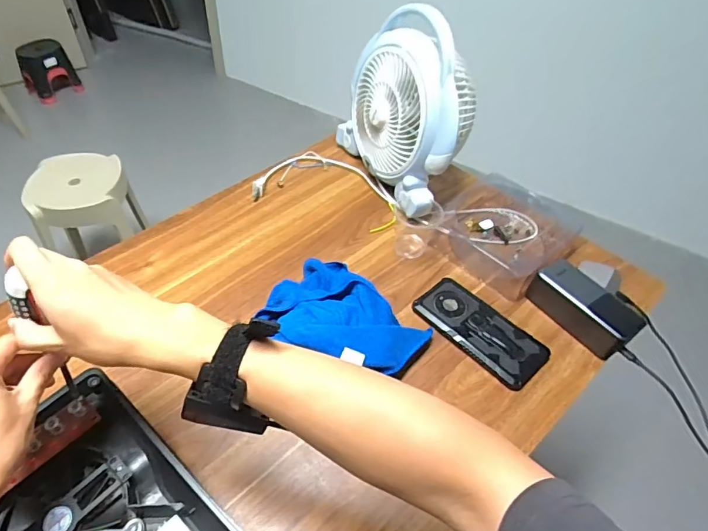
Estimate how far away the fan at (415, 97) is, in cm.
72.2
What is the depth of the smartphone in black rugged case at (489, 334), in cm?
59.9
